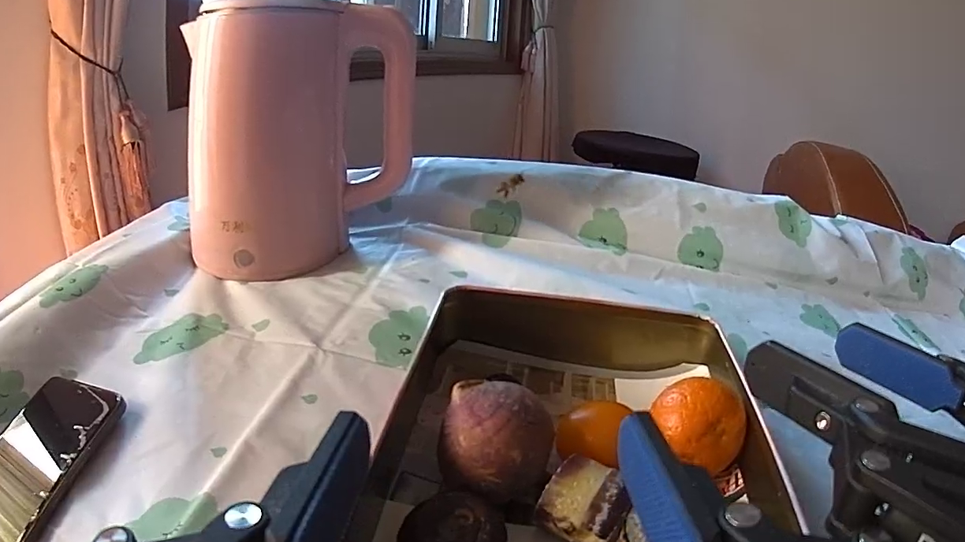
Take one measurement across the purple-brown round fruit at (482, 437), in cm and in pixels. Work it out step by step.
Real size ≈ 4.1 cm
Edges: (441, 428), (550, 453)
Size in pixels = sqrt((550 - 441)^2 + (453 - 428)^2) = 112 px
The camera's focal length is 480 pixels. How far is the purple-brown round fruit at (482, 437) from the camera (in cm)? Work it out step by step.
Distance from the camera = focal length * real size / size in pixels = 480 * 4.1 / 112 = 17.6 cm
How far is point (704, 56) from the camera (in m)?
2.078
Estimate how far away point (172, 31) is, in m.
0.736
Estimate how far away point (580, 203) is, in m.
0.430
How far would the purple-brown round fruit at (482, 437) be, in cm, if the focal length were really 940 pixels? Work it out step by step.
Distance from the camera = focal length * real size / size in pixels = 940 * 4.1 / 112 = 34.4 cm
